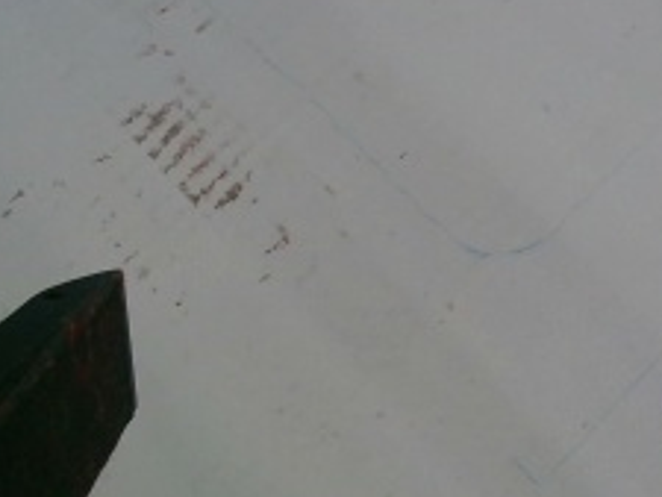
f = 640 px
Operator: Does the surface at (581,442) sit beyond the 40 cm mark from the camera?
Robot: Nope
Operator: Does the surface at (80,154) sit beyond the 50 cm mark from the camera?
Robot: Nope
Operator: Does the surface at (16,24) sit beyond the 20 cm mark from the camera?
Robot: Yep
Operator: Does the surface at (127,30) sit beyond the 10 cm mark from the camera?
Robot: Yep
